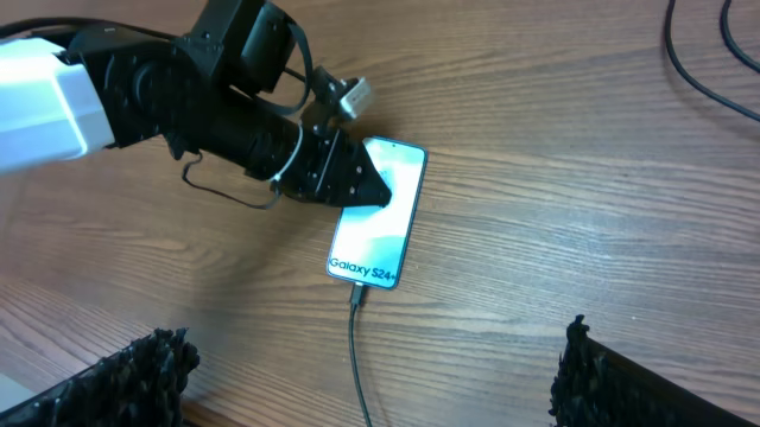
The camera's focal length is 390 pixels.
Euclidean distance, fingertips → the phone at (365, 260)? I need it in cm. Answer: Roughly 31.5 cm
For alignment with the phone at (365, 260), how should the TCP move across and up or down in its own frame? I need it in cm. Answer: Left by 1.4 cm, down by 14.6 cm
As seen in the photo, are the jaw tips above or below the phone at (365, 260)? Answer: Below
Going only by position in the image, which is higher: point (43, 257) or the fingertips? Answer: Point (43, 257)
